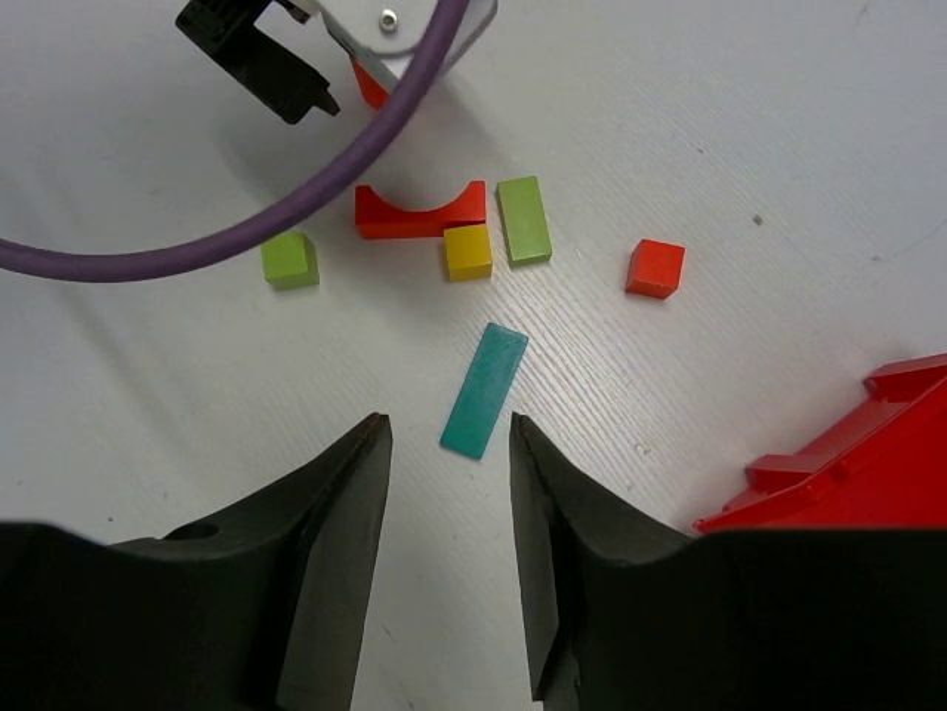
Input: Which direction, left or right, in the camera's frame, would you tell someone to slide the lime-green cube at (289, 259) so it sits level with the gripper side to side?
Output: right
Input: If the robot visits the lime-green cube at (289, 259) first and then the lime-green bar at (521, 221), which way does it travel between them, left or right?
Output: right
